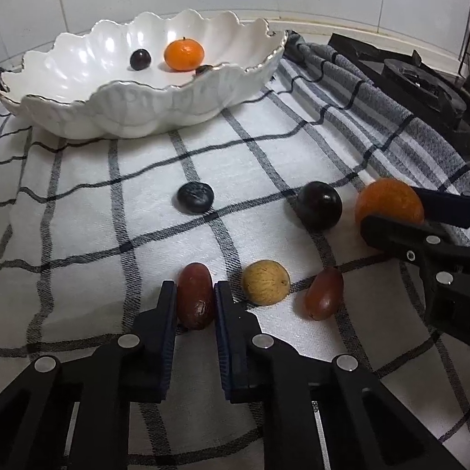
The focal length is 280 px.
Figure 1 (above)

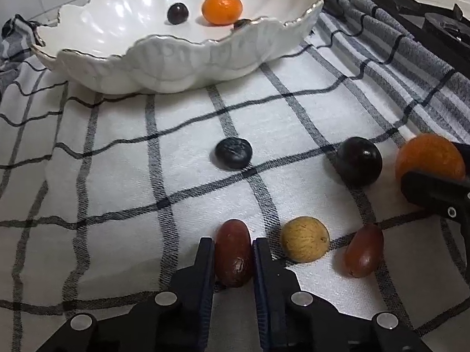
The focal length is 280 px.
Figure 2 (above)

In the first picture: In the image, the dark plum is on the right.
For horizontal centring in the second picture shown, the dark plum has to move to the left.
